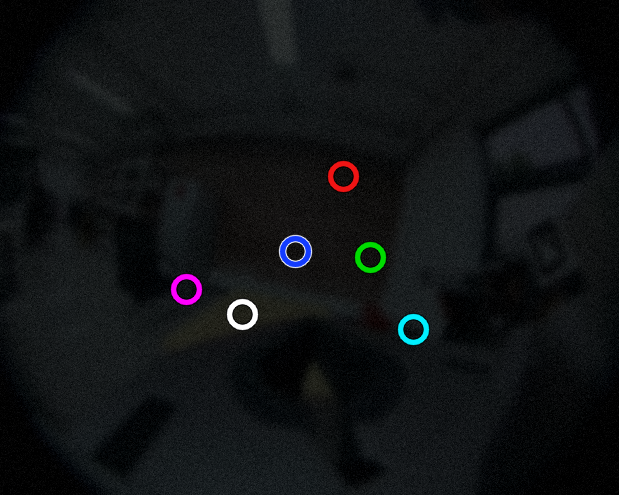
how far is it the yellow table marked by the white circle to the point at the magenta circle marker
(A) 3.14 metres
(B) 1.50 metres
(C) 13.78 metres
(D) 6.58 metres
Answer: B
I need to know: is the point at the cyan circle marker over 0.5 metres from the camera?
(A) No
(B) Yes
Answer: B
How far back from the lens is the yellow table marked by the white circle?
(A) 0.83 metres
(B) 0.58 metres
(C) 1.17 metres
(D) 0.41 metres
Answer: B
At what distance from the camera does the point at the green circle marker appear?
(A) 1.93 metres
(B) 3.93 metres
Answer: A
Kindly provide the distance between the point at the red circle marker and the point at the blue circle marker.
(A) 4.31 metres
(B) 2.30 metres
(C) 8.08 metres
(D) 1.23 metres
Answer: D
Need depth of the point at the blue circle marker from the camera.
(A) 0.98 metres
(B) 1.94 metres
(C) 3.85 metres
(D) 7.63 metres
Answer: B
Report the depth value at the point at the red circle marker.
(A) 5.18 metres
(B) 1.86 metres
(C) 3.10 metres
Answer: B
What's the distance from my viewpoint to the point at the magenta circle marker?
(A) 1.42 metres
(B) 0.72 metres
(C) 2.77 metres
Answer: A
